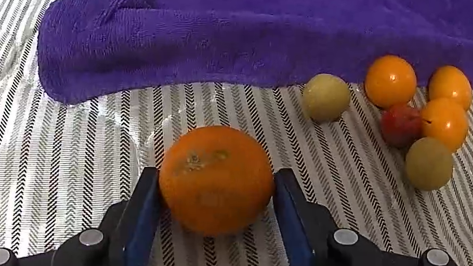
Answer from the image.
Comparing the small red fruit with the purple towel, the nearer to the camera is the small red fruit.
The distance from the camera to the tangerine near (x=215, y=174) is 4 inches.
